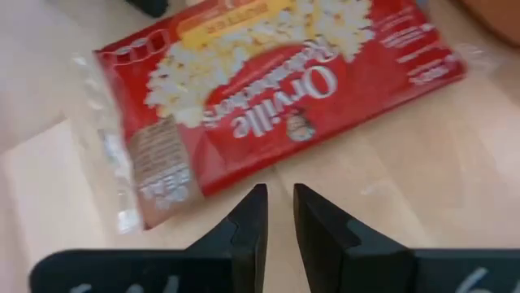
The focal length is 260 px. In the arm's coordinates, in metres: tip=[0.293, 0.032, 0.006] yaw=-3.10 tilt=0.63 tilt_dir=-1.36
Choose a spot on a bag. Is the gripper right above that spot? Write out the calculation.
Bag: pixel (268, 89)
Where the gripper would land: (285, 196)
Error right in the image ≈ -0.007 m
Error up in the image ≈ 0.049 m
Image right, in the arm's axes = (cos(yaw), sin(yaw)) = (cos(-3.10), sin(-3.10)) = (-0.999, -0.042)
Image up, in the arm's axes = (-sin(yaw), cos(yaw)) = (0.042, -0.999)
Move = error right · image right + error up · image up = -0.007 · (-0.999, -0.042) + 0.049 · (0.042, -0.999) = (0.009, -0.049) m
Target = tip + move = (0.293, 0.032) + (0.009, -0.049) = (0.302, -0.017) m
Length of the move = √(0.009² + (-0.049)²) = 0.050 m
Lined up (within 0.02 m)? 0.050 ≥ 0.02, so no
